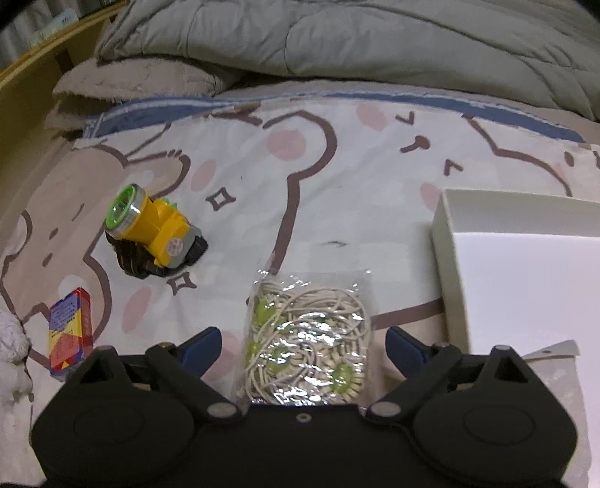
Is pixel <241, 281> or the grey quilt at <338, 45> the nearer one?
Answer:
That's pixel <241, 281>.
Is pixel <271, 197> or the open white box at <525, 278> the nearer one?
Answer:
That's the open white box at <525, 278>.
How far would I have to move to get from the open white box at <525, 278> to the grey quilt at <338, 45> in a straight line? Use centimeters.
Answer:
approx 45.4 cm
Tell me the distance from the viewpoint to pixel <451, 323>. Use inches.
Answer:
Roughly 6.4 in from the viewpoint.
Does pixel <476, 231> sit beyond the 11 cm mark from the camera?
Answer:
yes
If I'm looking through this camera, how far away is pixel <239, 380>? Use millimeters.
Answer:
It's 173 mm away.
